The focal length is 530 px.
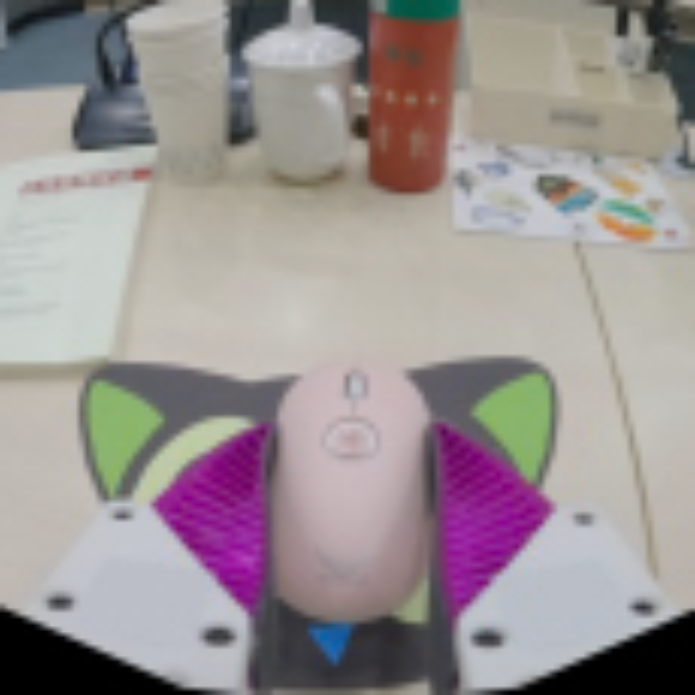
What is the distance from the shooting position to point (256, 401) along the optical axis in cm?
27.8

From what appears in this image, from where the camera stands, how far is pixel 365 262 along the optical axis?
0.350 m

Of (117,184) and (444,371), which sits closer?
(444,371)

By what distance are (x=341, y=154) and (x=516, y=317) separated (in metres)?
0.188

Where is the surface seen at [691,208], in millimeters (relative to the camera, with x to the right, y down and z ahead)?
(314, -108, 394)

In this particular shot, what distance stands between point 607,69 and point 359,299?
36.3 cm

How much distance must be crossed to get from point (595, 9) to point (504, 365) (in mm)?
426

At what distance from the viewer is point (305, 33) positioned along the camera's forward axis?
1.112 ft

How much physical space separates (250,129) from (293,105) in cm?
12.3

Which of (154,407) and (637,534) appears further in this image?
(154,407)

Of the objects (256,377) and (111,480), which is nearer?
(111,480)

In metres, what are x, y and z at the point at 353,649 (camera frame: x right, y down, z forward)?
(0.002, 0.129, 0.194)

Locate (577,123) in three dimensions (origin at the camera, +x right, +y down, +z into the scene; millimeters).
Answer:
(219, -201, 432)

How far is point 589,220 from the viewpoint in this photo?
1.244ft

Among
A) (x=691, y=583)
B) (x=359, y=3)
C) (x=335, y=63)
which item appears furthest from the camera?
(x=359, y=3)

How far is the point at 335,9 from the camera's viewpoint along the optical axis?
53.31 inches

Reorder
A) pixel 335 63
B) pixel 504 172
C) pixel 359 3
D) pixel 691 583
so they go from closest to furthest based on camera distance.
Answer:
pixel 691 583 → pixel 335 63 → pixel 504 172 → pixel 359 3

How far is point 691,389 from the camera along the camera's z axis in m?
0.272

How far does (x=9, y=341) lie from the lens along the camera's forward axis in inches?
11.19

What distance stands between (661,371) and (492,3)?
42.1cm

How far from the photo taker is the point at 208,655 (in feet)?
0.226

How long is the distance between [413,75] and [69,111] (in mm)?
436

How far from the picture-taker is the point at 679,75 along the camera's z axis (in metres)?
1.462
